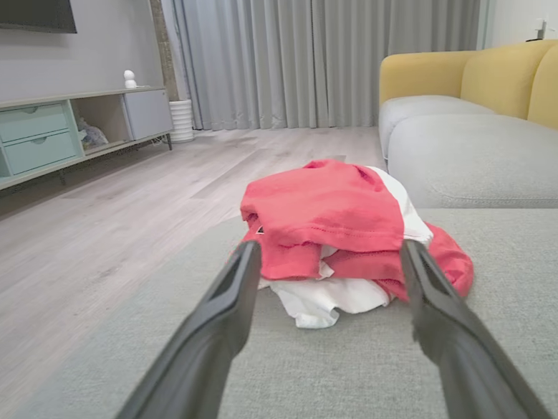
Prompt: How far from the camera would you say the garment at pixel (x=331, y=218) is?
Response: 27.1 cm.

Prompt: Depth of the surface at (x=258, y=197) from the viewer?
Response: 35.4 cm.

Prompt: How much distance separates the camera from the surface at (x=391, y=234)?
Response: 26.2 cm.

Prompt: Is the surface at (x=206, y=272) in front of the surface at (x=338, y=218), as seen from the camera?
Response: No.

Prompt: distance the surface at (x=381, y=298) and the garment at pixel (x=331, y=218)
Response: 7.5 cm.

